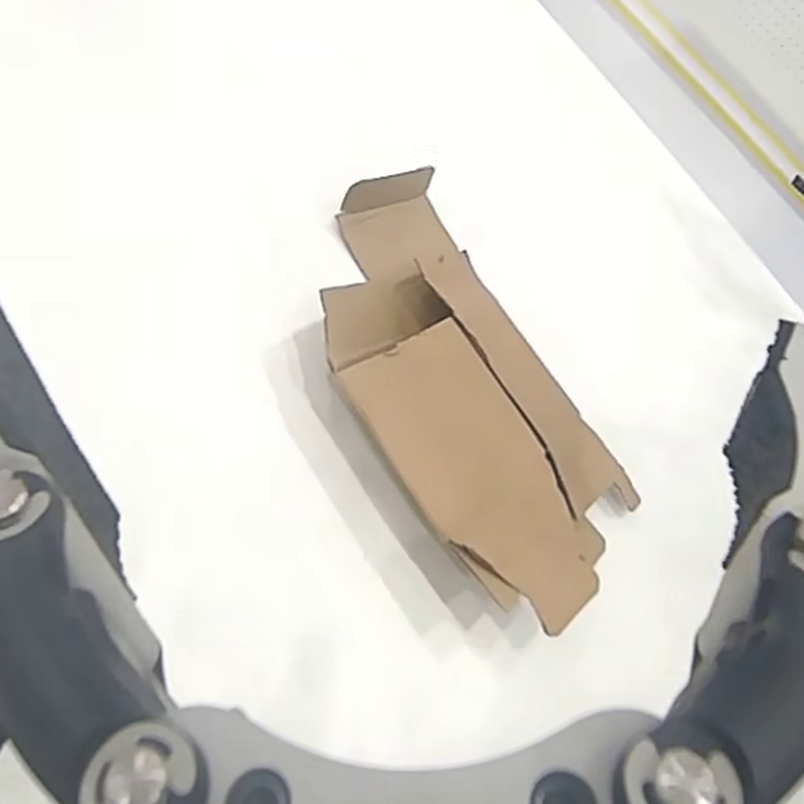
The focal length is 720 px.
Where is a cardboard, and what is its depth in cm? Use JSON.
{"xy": [478, 428], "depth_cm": 32.0}
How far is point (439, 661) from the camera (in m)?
0.282
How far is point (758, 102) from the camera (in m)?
2.826
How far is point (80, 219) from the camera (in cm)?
29.2
